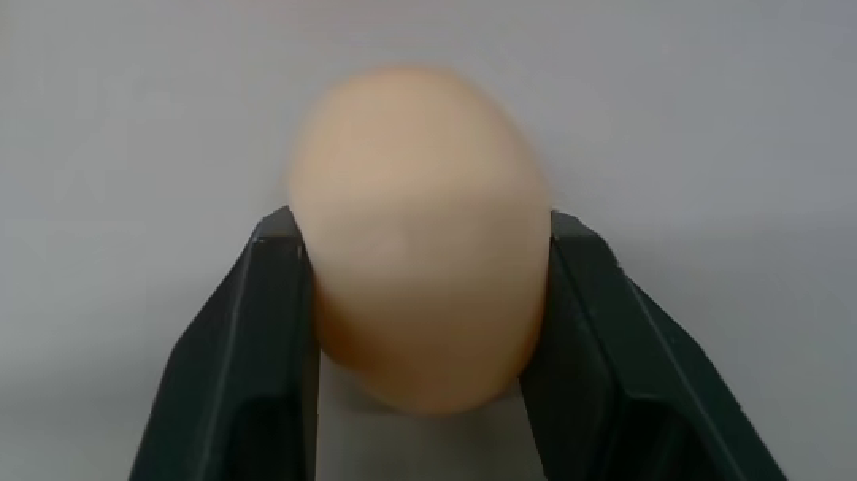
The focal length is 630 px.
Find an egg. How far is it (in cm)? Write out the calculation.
Location: (421, 197)
Edge pixels: (311, 264), (549, 213)
Size in the image = √((549 - 311)² + (264 - 213)²) = 243 px
Actual size ≈ 3.1 cm
Distance = focal length · actual size / size in the image = 630 · 3.1 / 243 = 8.0 cm
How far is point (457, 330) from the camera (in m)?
0.074
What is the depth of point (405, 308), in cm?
7.4
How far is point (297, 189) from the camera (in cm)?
8.4
